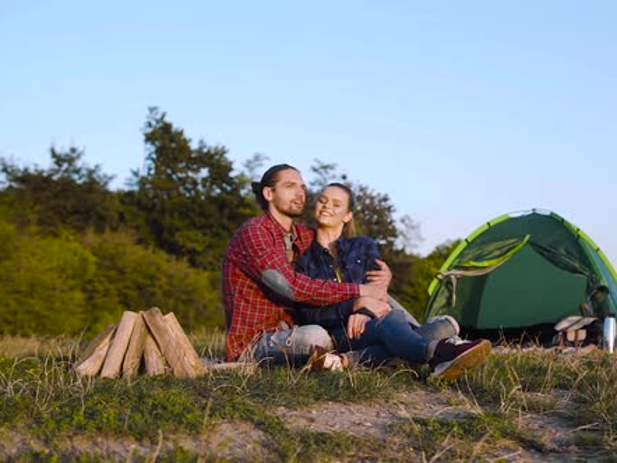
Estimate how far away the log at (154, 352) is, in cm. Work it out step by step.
Edges: (150, 334), (155, 375)
Actual size ≈ 25.4 cm
Apparent size = √((155 − 150)² + (375 − 334)²) = 41 px
Focal length ≈ 860 px
Depth = focal length × actual size ÷ apparent size = 860 × 25.4 ÷ 41 = 532.8 cm
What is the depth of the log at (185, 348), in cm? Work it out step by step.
Edges: (168, 312), (199, 375)
Actual size ≈ 43.0 cm
Apparent size = √((199 − 168)² + (375 − 312)²) = 70 px
Depth = focal length × actual size ÷ apparent size = 860 × 43.0 ÷ 70 = 528.3 cm
